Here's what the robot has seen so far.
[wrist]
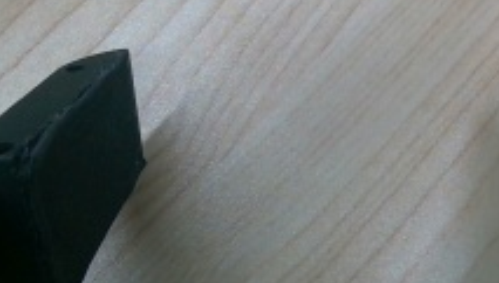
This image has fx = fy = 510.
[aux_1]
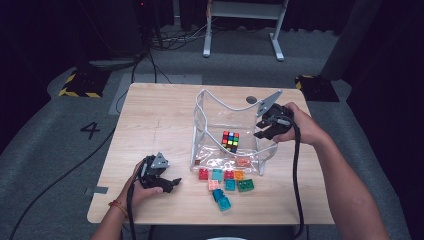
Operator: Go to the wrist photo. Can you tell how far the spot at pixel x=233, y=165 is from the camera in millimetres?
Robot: 103
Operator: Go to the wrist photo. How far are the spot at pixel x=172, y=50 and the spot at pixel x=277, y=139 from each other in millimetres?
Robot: 31
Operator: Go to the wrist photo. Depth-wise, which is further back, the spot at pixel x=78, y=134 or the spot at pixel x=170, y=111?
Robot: spot at pixel x=170, y=111
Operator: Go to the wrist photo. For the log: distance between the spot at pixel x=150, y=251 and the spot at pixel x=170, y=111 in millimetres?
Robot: 28
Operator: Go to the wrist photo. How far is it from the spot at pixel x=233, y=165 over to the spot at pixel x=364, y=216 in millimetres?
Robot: 28
